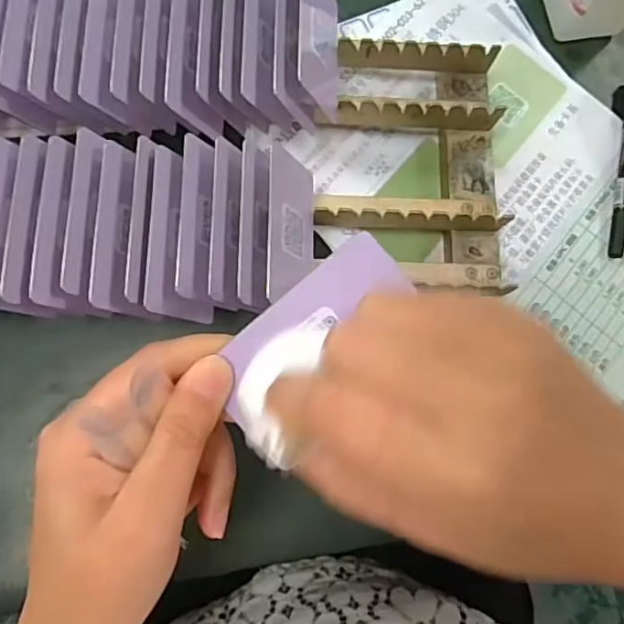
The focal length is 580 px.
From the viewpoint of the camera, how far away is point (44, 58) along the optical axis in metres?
0.298

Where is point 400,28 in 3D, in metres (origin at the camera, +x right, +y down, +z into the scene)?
(0.063, -0.203, 0.397)

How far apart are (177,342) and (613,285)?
0.297m

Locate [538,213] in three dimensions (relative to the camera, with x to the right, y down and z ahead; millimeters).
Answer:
(153, -68, 383)

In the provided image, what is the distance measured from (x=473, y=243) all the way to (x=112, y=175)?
21.4cm

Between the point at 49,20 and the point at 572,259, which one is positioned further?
the point at 572,259

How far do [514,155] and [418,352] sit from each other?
0.887ft

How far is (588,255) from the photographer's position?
0.379 meters

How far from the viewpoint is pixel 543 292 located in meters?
0.375

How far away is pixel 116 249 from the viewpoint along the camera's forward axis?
0.290m

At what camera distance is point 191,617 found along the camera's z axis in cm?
43.9

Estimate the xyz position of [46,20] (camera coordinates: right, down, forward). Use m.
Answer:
(-0.140, -0.155, 0.299)

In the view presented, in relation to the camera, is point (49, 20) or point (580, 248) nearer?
point (49, 20)

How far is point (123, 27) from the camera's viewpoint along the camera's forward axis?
0.303 metres

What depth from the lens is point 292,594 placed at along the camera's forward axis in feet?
1.393

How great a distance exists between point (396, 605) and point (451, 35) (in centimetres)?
40.3

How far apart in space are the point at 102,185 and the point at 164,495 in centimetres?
16.3

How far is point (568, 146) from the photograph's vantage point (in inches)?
15.38

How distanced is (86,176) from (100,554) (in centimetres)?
17.9

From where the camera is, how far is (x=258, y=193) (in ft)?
0.983
